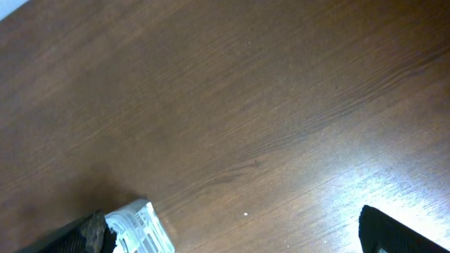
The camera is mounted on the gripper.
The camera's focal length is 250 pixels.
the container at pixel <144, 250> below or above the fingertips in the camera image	below
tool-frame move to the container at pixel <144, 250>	left 0.10m, down 0.20m, forward 0.15m
